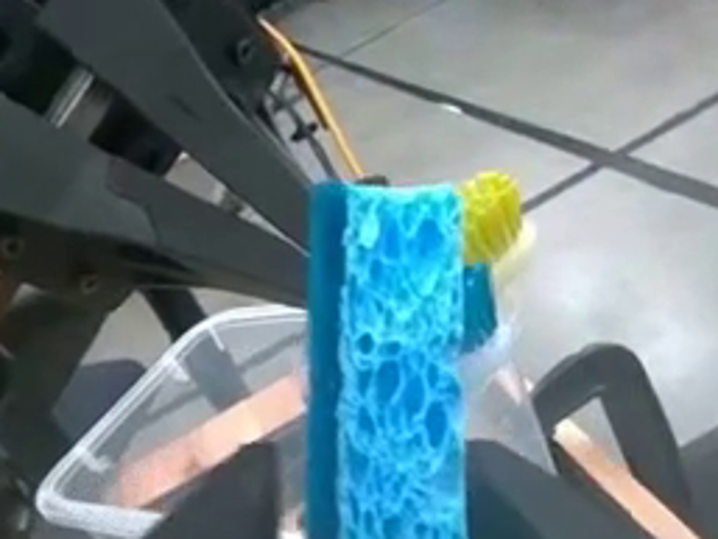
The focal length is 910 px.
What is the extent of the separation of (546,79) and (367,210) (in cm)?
389.9

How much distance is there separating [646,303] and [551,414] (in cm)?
172.3

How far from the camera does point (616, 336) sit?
213.3cm

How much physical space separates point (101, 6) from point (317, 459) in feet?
0.360

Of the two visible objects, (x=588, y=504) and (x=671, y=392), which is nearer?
(x=588, y=504)

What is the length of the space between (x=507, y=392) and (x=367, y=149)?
365.0 cm

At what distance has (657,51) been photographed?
11.610ft

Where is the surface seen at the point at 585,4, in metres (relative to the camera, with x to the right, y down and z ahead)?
(1.063, -1.254, 4.467)

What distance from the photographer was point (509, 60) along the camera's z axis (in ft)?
14.002

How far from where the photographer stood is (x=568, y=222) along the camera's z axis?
2705 mm

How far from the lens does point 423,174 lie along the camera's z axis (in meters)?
3.497

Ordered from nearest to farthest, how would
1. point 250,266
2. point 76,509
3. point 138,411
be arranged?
point 250,266 < point 76,509 < point 138,411

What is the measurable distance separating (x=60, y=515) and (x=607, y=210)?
238.0 cm

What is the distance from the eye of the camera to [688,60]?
130.67 inches

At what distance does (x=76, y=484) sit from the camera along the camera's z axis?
1.674 feet

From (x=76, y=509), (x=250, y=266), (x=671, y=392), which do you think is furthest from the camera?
(x=671, y=392)

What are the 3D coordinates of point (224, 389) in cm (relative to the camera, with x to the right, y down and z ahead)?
(-9.2, 8.2, 60.8)

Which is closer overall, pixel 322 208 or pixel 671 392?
pixel 322 208

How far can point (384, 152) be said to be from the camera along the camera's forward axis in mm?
3914

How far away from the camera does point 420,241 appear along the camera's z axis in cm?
8.5

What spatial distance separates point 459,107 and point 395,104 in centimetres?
49.4

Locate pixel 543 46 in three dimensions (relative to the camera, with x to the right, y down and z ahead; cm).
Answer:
(81.9, -100.0, 421.4)

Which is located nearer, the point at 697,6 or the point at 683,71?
the point at 683,71
